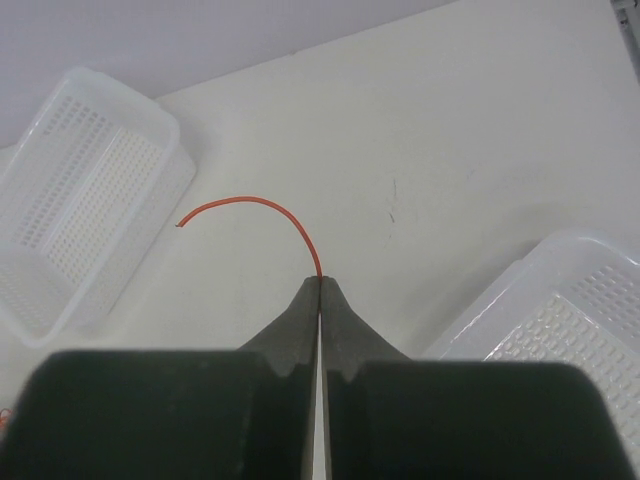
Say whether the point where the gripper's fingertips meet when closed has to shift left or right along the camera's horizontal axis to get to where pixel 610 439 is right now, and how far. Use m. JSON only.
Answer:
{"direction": "right", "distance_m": 0.024}

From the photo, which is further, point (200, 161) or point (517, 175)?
point (200, 161)

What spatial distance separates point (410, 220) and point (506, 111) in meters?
0.189

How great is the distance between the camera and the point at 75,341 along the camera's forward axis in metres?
0.599

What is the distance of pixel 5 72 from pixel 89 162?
0.164 meters

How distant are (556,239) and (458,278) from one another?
5.40 inches

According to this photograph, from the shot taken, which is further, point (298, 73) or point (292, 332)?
point (298, 73)

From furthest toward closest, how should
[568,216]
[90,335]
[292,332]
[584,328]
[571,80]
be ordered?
1. [90,335]
2. [571,80]
3. [568,216]
4. [584,328]
5. [292,332]

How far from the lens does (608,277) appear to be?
0.358 meters

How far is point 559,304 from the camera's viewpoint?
425 mm

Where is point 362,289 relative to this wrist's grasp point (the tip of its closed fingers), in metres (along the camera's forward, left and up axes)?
(0.346, -0.050, -0.047)

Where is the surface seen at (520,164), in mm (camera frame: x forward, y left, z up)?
(485, -244, 91)

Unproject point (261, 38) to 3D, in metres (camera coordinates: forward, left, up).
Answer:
(0.588, 0.094, 0.300)

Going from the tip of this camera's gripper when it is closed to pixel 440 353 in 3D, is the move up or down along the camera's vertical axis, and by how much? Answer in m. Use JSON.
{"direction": "down", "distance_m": 0.090}

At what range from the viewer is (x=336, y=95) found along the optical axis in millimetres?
583

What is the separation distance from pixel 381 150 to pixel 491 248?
194 mm

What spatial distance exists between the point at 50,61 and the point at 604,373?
32.55 inches

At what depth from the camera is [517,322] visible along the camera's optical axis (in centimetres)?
42.9

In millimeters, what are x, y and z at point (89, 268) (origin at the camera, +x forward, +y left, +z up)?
(625, 379, -49)

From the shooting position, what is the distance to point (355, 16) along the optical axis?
1.878ft

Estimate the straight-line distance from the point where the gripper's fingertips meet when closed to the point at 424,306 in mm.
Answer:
349

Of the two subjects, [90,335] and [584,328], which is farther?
[90,335]

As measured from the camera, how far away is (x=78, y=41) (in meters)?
0.555

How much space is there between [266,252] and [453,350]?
279 mm

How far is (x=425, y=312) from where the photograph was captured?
0.467 m

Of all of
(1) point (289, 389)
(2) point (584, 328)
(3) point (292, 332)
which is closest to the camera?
(1) point (289, 389)

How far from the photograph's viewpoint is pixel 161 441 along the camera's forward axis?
0.030 meters
